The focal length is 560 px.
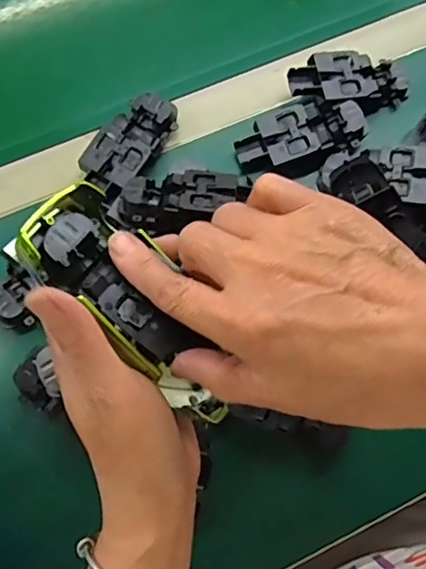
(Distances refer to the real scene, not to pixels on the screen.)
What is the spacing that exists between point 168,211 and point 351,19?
1.103 feet

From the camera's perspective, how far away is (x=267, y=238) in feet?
0.764

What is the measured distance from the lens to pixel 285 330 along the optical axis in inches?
8.34

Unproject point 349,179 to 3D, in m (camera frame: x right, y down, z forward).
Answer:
(0.098, -0.075, 0.397)

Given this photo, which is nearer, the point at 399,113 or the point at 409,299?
the point at 409,299

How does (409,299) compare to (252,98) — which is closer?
(409,299)

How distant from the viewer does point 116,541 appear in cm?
26.4

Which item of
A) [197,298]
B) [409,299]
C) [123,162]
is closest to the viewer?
[409,299]

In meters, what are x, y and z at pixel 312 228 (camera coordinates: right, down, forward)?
(0.041, -0.023, 0.227)

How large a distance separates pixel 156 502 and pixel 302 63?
0.348 metres

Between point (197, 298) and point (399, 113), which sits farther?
point (399, 113)

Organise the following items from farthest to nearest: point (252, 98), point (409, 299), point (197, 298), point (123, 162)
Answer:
point (252, 98) > point (123, 162) > point (197, 298) > point (409, 299)

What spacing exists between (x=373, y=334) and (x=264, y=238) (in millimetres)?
60

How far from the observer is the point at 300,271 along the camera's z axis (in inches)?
8.59

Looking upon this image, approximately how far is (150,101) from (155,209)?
100 millimetres

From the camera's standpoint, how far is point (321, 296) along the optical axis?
8.36 inches

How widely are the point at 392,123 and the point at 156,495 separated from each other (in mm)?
340

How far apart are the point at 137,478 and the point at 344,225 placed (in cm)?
14.2

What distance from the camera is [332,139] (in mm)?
416

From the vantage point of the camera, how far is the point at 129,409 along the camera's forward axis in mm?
246

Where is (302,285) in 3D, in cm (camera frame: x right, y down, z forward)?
(3.4, 0.0, 21.6)

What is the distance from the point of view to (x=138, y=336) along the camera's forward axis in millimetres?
258

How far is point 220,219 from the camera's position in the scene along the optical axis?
25.5 cm
